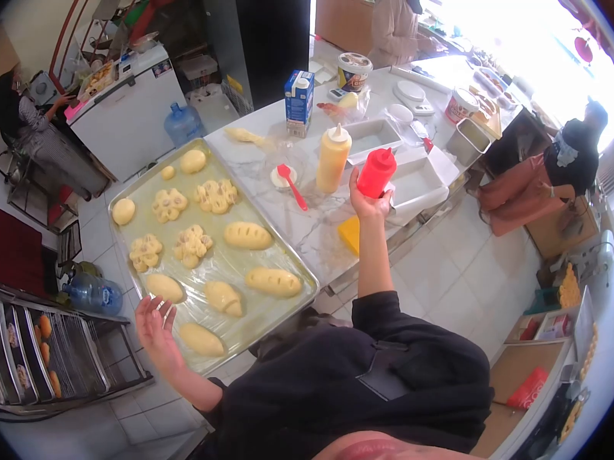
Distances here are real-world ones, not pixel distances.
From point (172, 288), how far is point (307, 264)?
337 mm

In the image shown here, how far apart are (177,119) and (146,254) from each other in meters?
1.11

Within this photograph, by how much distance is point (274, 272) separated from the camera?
1.662 ft

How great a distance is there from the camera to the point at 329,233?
1.905ft

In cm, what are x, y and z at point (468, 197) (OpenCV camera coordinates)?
(128.9, -24.5, 154.0)

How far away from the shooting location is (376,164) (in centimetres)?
44.3

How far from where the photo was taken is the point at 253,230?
0.54 meters

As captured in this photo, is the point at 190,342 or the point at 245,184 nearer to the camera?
the point at 190,342

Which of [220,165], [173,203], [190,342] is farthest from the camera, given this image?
[220,165]

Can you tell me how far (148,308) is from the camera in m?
0.29

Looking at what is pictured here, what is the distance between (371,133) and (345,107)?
12.2 centimetres

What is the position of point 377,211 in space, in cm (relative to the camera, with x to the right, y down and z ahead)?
(12.8, -3.4, 41.7)

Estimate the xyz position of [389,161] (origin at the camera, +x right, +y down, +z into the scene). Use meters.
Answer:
(0.165, -0.135, 0.438)

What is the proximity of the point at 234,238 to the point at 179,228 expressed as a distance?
17.8 centimetres

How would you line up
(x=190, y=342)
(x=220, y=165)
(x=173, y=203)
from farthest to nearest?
(x=220, y=165), (x=173, y=203), (x=190, y=342)

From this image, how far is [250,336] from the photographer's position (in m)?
0.49

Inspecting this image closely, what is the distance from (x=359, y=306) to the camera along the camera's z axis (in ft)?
1.39

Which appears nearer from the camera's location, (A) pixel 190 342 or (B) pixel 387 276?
(B) pixel 387 276

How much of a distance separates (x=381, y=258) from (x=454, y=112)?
0.78 metres

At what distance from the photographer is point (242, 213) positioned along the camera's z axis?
0.59 metres

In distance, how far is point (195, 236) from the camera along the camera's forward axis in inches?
20.98

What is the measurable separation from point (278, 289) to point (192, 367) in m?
0.29
